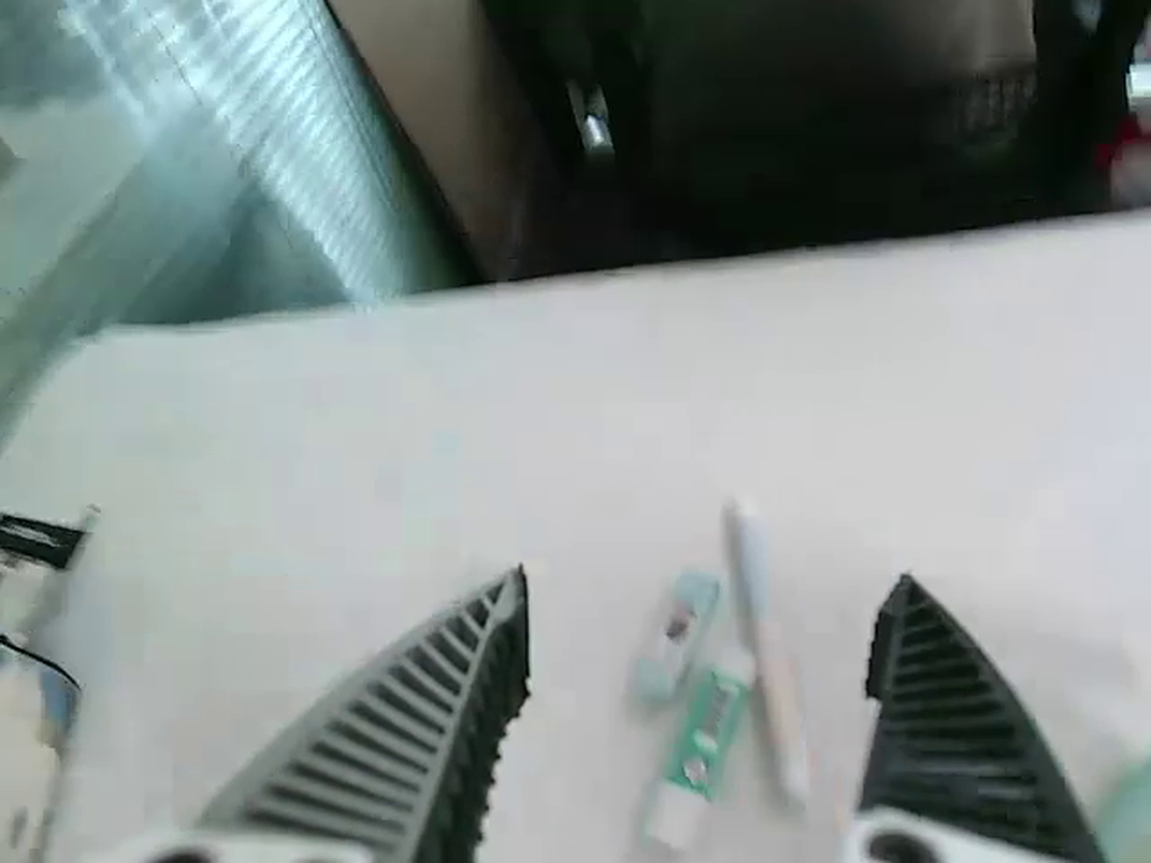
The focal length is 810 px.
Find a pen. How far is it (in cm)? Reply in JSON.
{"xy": [785, 736], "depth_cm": 32.4}
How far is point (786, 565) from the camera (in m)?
0.373
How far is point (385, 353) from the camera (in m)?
0.536
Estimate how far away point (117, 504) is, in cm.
49.8
